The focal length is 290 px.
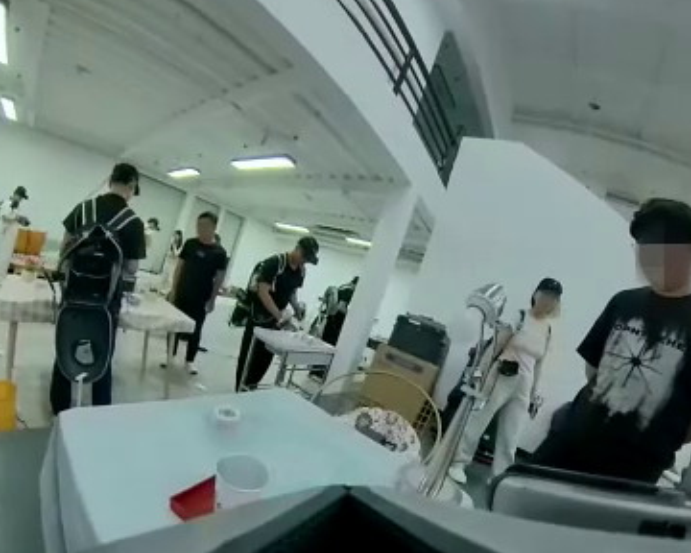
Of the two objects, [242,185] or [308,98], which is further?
[242,185]

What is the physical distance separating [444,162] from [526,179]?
1105mm

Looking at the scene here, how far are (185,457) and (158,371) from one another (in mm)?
2637

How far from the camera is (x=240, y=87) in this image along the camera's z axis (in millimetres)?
2539

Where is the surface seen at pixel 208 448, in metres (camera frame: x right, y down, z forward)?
(-0.250, 0.298, 0.427)

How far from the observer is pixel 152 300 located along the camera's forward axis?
2.192 metres

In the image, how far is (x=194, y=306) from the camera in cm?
270.9

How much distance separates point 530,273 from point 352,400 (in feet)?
7.690

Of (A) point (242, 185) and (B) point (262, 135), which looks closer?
(B) point (262, 135)

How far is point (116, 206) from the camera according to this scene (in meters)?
1.429

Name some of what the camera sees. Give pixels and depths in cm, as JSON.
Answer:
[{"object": "cup", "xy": [240, 475], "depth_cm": 30.7}, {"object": "red tray", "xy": [192, 504], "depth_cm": 28.7}]

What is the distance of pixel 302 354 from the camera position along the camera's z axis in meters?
2.243

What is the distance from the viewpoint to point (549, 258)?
2.811 m

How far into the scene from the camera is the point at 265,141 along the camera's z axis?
352.1 cm

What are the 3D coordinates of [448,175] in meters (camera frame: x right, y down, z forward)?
(1.408, -1.438, 3.962)

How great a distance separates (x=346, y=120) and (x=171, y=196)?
166.60 inches

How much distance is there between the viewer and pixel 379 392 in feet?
8.247

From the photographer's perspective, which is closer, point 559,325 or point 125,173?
point 125,173
